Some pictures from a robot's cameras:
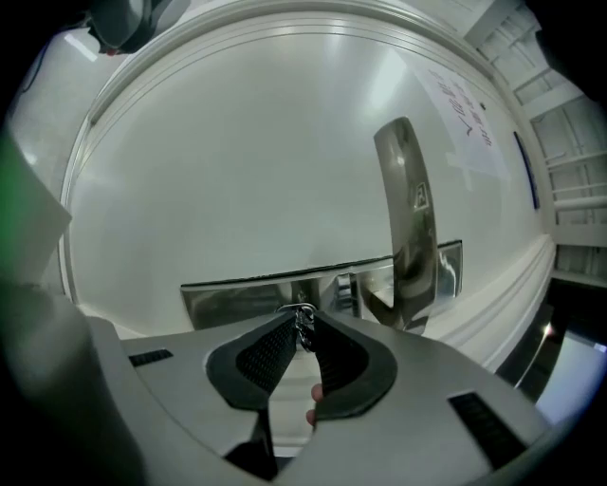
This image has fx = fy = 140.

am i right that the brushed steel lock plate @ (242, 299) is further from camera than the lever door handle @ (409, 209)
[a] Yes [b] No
[a] Yes
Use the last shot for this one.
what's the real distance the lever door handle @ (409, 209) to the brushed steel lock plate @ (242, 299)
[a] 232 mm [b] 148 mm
[b] 148 mm
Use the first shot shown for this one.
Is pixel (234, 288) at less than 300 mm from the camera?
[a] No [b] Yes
[b] Yes
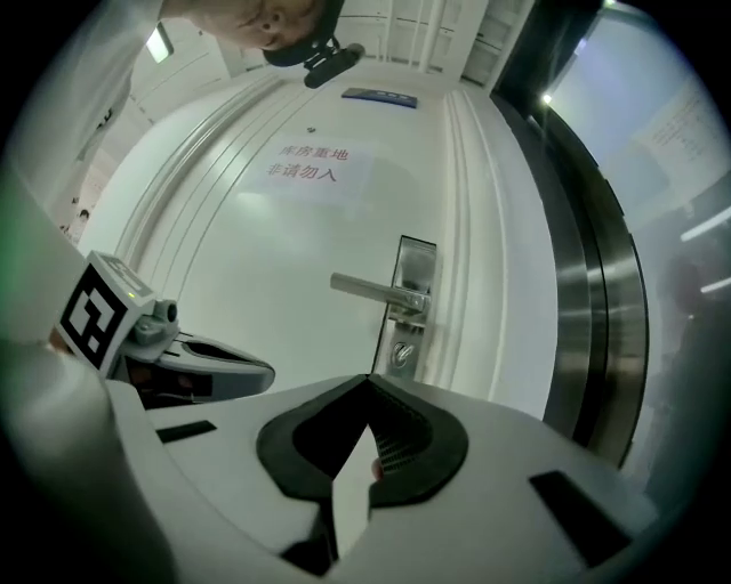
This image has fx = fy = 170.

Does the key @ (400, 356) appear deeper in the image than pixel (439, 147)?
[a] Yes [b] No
[b] No
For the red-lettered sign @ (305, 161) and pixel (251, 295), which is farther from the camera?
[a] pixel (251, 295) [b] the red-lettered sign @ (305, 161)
[b] the red-lettered sign @ (305, 161)
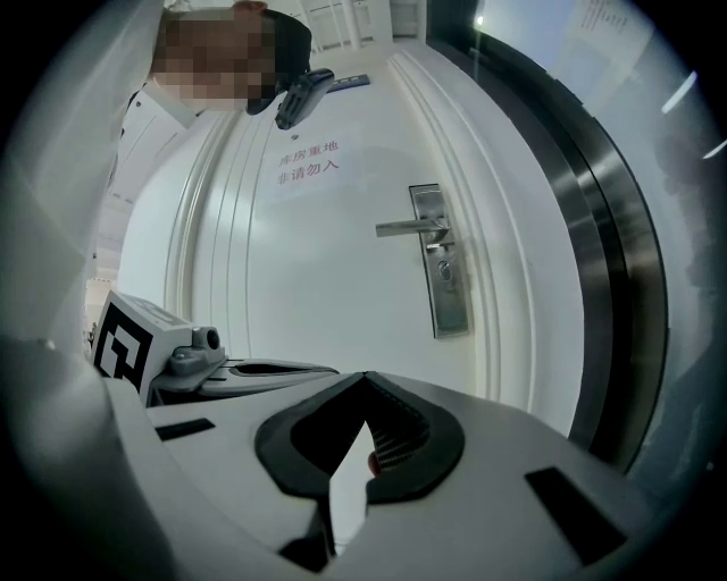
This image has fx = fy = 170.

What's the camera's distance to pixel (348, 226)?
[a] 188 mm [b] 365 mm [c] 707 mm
[b] 365 mm
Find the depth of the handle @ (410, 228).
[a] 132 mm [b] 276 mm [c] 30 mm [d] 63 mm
[b] 276 mm
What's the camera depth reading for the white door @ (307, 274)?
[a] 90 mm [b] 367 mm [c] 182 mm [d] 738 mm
[b] 367 mm
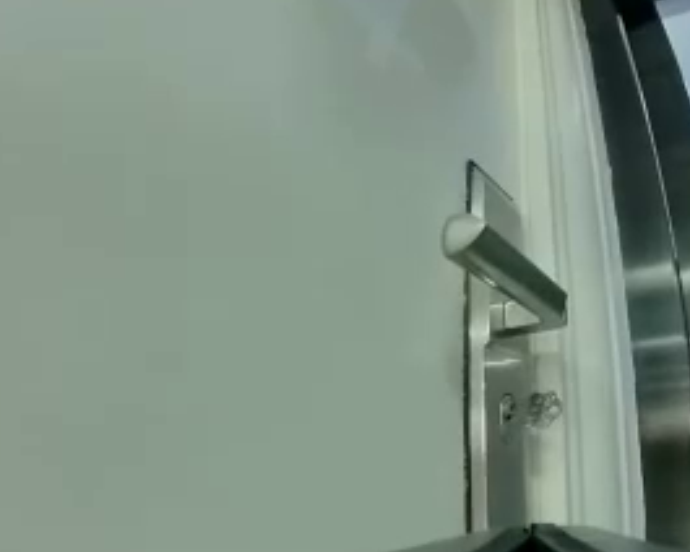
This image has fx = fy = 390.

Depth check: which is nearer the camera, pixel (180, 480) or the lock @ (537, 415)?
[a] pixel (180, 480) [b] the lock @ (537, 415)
[a] pixel (180, 480)
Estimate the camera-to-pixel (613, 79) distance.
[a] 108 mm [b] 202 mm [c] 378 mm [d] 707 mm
[d] 707 mm
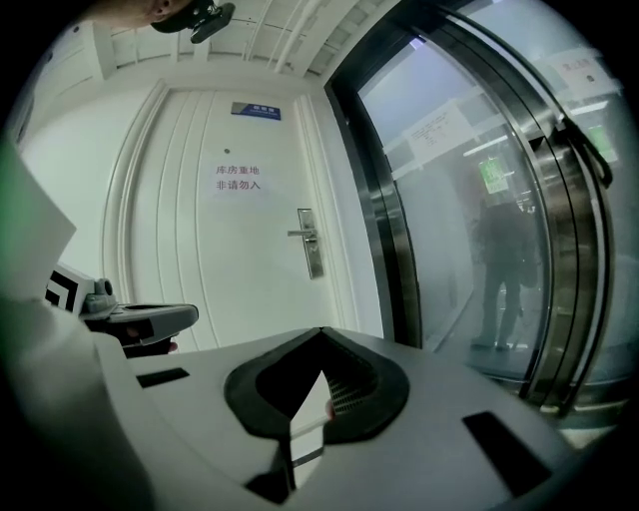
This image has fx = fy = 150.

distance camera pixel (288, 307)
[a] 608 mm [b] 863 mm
[a] 608 mm
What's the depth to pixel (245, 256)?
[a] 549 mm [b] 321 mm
[a] 549 mm
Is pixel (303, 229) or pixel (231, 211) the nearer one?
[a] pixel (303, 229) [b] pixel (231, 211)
[b] pixel (231, 211)
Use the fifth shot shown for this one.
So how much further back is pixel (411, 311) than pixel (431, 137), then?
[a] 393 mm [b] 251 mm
[b] 251 mm
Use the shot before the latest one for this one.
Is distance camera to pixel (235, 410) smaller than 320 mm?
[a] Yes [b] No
[a] Yes
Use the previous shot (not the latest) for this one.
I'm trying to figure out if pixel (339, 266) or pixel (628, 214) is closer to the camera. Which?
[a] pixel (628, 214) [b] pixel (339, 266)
[b] pixel (339, 266)
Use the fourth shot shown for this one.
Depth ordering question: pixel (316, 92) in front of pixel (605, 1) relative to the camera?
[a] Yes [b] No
[a] Yes
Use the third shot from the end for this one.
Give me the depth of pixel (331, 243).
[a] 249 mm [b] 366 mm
[b] 366 mm
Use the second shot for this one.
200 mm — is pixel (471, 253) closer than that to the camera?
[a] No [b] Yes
[a] No
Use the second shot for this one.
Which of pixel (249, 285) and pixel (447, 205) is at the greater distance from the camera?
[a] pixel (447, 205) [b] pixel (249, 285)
[a] pixel (447, 205)
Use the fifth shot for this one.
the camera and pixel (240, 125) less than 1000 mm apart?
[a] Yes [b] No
[a] Yes
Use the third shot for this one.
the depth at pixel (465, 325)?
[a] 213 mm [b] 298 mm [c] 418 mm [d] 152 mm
[b] 298 mm
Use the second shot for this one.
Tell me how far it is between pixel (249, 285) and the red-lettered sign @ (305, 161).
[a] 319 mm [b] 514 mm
[a] 319 mm
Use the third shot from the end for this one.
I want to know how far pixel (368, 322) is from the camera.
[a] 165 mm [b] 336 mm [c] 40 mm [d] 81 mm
[b] 336 mm
